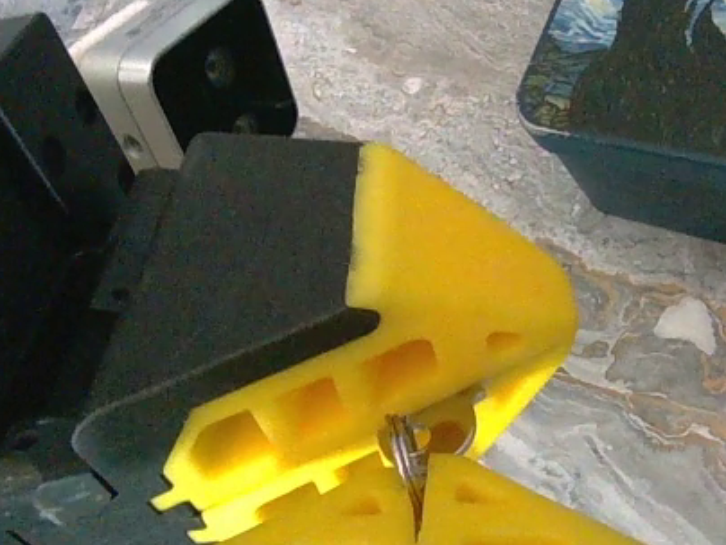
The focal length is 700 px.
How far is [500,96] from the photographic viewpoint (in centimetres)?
31.7

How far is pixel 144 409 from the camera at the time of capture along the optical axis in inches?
3.44

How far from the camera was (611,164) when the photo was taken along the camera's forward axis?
0.216 m

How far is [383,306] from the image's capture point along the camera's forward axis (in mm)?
78

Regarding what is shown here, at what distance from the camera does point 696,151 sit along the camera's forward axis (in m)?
0.185

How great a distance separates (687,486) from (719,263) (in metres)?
0.078

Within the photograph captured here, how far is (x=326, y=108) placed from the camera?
37.8 cm

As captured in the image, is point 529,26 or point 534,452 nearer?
point 534,452

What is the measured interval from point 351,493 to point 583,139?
0.155 meters

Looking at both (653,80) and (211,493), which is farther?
(653,80)

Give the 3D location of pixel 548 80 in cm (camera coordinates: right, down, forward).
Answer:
(6.0, -6.2, 21.9)

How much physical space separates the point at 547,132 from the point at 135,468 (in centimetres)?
16.4

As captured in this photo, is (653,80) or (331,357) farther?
(653,80)

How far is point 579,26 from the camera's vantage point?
8.60 inches

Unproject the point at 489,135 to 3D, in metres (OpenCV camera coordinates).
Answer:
(0.058, -0.062, 0.314)

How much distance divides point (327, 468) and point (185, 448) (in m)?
0.018

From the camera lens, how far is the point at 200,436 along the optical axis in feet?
0.300
